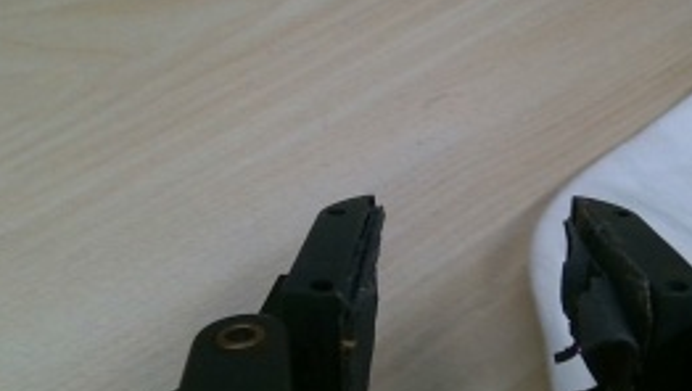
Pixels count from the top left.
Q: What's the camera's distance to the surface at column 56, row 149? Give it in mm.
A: 149 mm
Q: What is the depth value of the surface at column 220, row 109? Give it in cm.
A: 15.7 cm
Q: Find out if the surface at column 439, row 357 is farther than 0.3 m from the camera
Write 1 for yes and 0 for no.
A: 0
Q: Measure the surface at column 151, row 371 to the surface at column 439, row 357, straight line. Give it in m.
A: 0.061 m
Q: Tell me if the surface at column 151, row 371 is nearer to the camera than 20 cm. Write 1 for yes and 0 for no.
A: 1
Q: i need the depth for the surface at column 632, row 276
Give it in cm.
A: 7.4 cm
